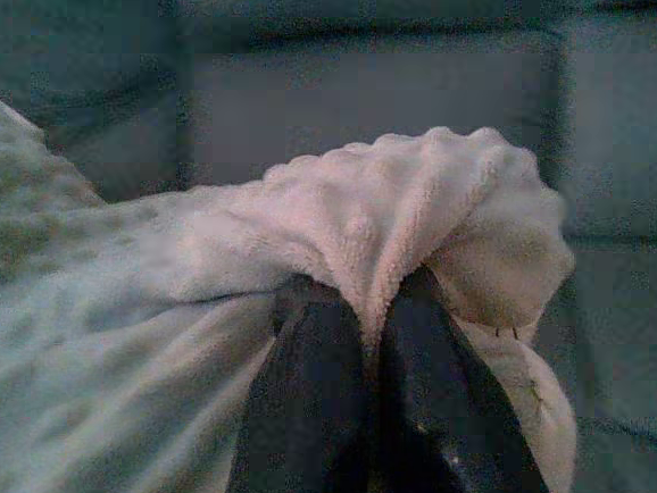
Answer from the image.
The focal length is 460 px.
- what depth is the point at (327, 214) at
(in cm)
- The depth is 9.6 cm.
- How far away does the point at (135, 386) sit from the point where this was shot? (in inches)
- The point at (135, 386) sits about 3.5 in away.
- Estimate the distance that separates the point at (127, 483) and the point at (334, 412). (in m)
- Somewhere around 0.041 m.
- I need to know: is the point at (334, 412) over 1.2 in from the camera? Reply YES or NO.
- YES
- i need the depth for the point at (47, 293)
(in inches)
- Somewhere near 4.9 in.
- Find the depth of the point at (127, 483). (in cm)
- Around 7.5 cm.
